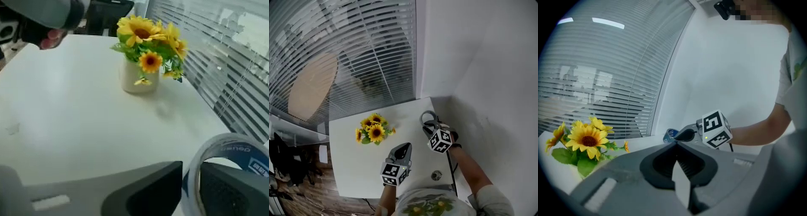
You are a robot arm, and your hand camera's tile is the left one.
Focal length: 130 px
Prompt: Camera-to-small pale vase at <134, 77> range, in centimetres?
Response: 29.8cm

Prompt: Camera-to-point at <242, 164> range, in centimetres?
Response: 9.4cm

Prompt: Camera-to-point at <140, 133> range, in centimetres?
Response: 24.8cm

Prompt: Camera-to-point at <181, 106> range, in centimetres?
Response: 31.4cm

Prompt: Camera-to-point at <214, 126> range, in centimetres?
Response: 27.0cm

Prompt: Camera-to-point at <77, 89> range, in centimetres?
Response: 31.8cm

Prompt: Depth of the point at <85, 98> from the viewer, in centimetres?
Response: 30.0cm

